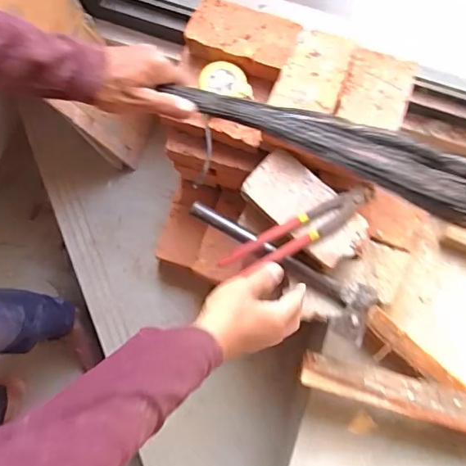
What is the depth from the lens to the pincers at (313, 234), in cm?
62.8
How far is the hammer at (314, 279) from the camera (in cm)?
65.7
